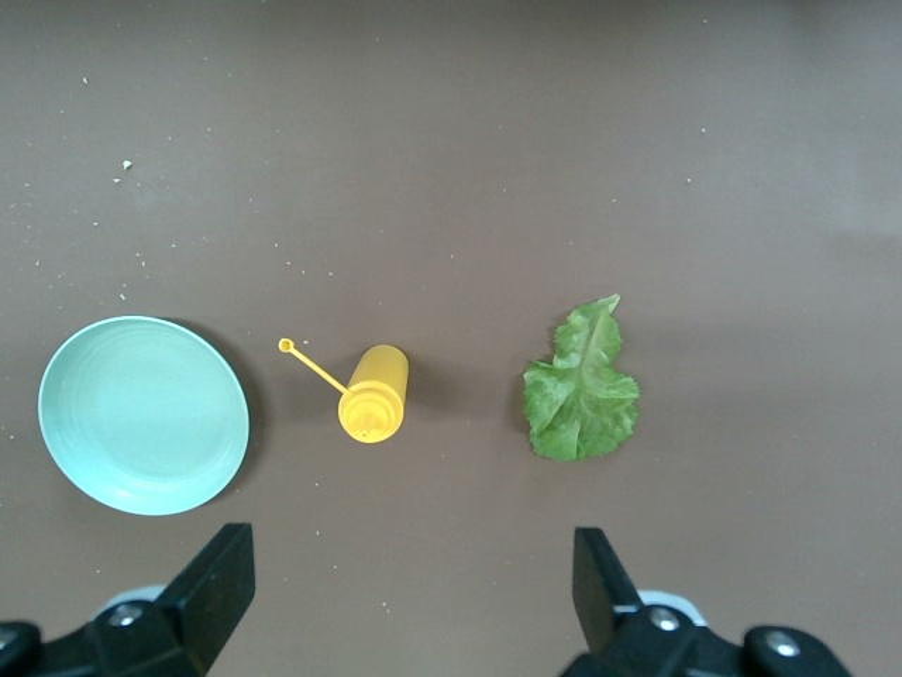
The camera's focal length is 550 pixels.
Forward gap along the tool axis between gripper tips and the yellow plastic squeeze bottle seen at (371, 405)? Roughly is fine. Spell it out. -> two hundred twenty millimetres
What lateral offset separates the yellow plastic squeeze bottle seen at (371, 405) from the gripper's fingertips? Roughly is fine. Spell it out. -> left by forty-five millimetres
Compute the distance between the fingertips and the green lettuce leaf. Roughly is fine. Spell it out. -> three hundred ninety-five millimetres
